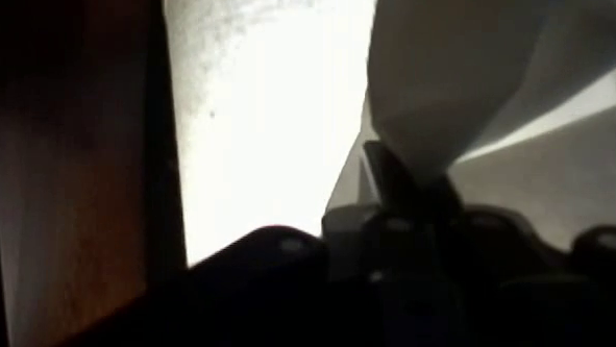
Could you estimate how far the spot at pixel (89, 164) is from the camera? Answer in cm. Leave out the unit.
40
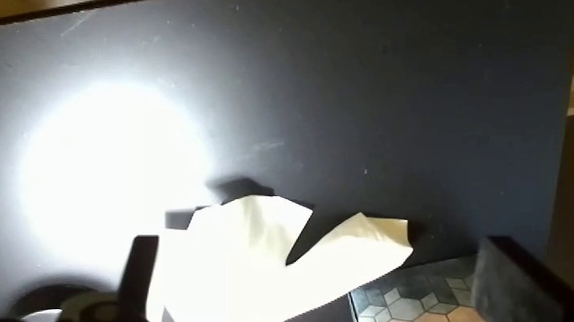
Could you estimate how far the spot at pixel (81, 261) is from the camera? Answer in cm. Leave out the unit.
46
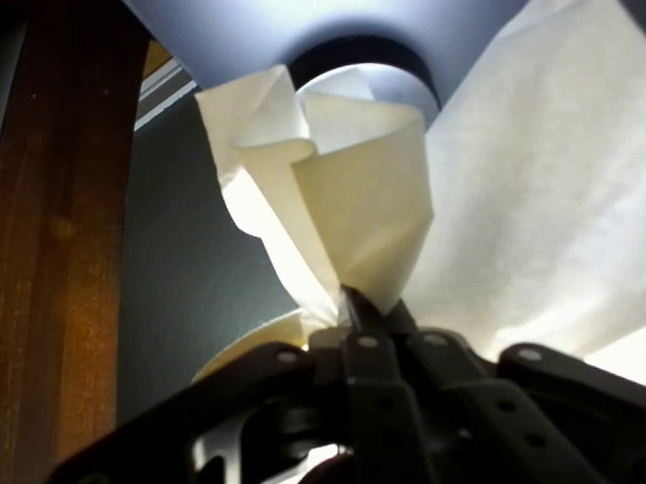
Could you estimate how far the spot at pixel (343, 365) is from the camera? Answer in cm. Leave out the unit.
12
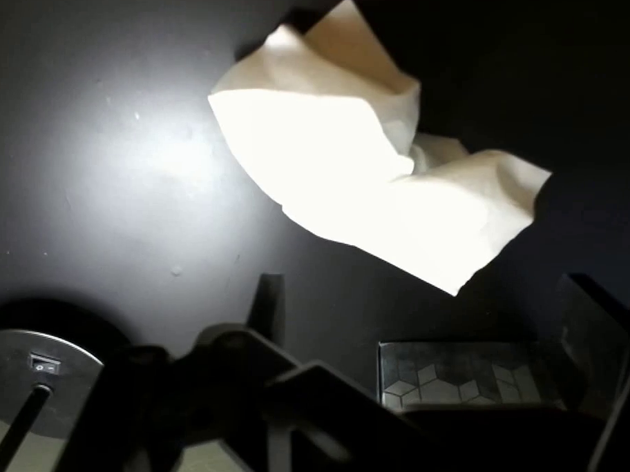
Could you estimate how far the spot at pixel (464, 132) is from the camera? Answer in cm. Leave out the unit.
27
